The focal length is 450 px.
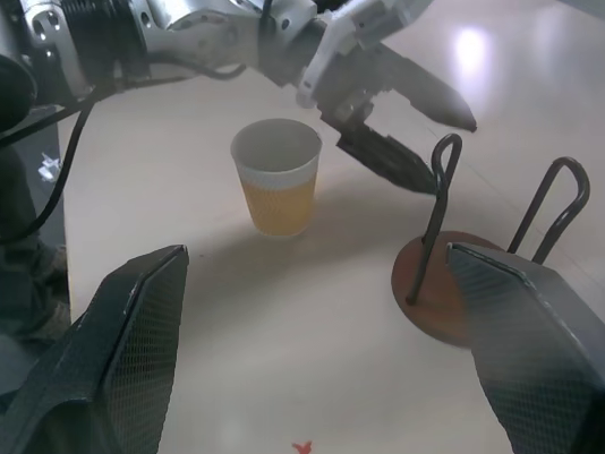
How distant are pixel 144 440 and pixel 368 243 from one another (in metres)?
0.322

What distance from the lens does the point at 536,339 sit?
74 mm

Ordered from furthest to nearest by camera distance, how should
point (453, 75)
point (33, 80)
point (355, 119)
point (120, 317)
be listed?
point (453, 75) → point (355, 119) → point (33, 80) → point (120, 317)

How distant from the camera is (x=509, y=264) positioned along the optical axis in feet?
0.279

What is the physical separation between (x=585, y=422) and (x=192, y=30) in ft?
0.879

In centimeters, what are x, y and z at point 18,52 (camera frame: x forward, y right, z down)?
(23.3, -15.6, -9.6)

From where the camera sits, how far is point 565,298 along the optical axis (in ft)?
0.245

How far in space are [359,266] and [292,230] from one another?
0.212 feet

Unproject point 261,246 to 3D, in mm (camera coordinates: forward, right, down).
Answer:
(381, -35, 16)

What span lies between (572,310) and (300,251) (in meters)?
0.308

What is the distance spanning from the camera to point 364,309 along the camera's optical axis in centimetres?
34.2

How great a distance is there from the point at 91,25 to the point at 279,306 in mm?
227

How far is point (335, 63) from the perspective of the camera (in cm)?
27.8

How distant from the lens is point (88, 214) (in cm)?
39.9

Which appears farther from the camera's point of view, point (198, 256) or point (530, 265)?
point (198, 256)

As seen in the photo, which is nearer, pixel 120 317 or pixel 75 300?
pixel 120 317

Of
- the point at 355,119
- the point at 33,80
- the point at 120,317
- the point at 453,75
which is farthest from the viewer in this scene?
the point at 453,75

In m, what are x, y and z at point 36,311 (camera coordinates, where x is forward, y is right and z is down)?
(1.017, -0.626, 0.201)

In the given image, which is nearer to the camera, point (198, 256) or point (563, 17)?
point (198, 256)

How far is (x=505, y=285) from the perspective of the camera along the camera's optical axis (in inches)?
3.25

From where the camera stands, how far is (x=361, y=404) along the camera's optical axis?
0.295 meters

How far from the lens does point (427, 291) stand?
1.142 ft

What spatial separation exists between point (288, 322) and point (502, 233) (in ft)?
0.650
